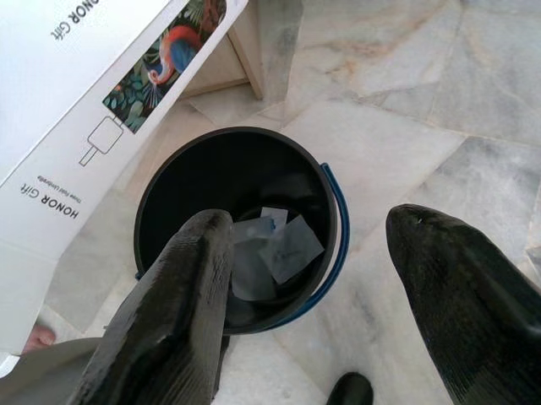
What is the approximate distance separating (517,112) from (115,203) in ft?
3.066

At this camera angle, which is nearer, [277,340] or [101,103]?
[101,103]

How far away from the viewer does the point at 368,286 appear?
661 millimetres

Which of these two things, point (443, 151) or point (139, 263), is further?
point (443, 151)

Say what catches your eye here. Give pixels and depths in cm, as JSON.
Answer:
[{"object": "bin", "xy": [330, 193], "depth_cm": 45.3}, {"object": "box", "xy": [93, 126], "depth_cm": 23.0}]

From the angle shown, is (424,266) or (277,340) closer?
(424,266)

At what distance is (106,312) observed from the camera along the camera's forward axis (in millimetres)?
787

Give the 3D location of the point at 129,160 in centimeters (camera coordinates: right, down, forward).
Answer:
(-10.6, -3.1, 25.9)

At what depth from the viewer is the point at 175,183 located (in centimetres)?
54.2

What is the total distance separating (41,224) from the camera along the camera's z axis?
0.730 ft

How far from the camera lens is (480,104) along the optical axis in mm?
728

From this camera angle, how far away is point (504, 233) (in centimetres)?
64.2

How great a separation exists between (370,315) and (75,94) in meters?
0.601

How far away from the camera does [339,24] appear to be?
0.868 metres

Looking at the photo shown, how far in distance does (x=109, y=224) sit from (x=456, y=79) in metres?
0.880

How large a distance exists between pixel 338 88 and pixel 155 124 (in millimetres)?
638

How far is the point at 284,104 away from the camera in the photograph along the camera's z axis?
835mm

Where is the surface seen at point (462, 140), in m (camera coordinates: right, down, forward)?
(0.401, -0.127, 0.712)
